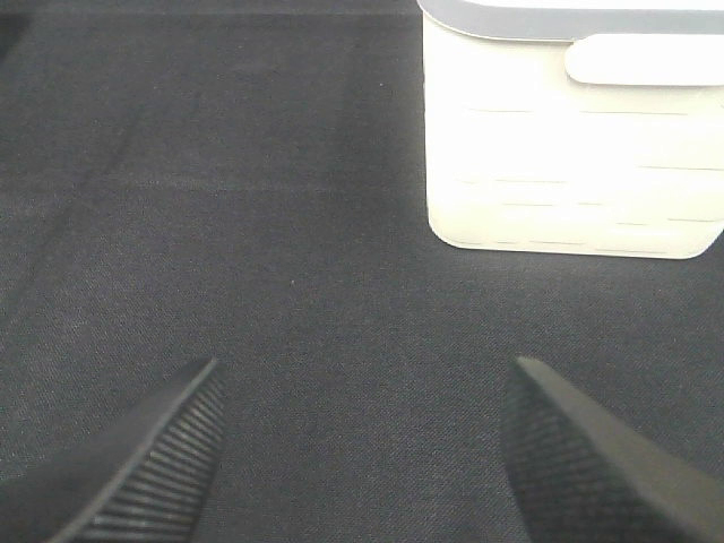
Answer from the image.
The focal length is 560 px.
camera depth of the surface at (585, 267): 0.44 m
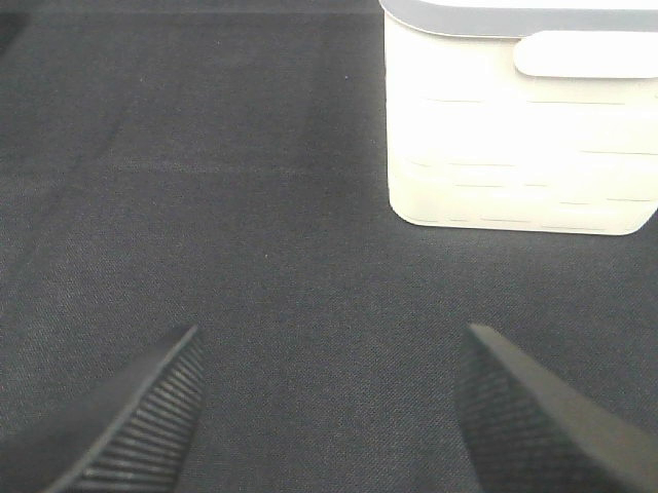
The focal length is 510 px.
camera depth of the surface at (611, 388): 0.36 m
